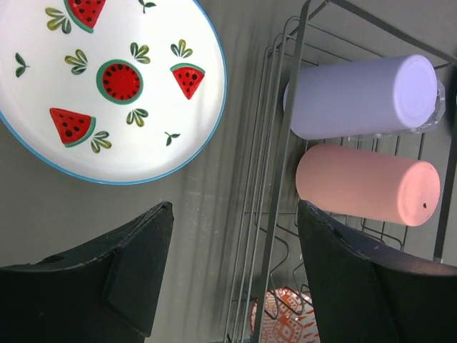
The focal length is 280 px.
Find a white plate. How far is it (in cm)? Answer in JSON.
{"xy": [127, 124], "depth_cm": 27.2}
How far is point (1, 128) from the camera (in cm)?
23.6
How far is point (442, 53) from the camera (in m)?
0.302
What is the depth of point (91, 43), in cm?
25.1
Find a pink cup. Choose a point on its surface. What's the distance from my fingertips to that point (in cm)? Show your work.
Where the fingertips would meet: at (233, 208), depth: about 14.9 cm
Pink cup: at (355, 182), depth: about 28.6 cm
Ahead = object depth - fingertip depth = 28.6 - 14.9 = 13.7 cm
Right of the fingertips: about 12.7 cm
Down from the fingertips: about -0.8 cm
Straight-line distance = sqrt(ahead^2 + right^2 + down^2) = sqrt(13.7^2 + 12.7^2 + (-0.8)^2) = 18.7 cm
